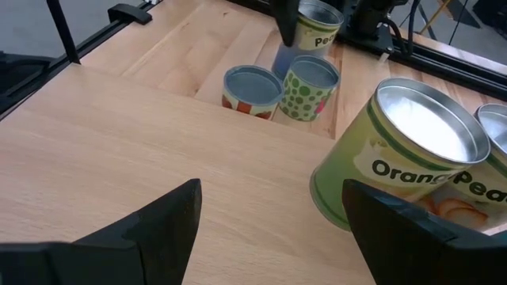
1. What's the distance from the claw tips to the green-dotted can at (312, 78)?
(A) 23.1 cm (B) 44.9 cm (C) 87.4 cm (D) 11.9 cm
(A)
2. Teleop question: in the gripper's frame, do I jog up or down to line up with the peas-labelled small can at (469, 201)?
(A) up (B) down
(B)
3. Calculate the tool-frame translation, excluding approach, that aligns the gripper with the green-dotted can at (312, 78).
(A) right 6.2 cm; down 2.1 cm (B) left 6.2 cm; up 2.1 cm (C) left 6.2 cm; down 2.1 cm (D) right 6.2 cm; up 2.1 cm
(D)
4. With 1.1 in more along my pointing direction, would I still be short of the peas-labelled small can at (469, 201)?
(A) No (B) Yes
(B)
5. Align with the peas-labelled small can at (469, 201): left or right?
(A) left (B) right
(B)
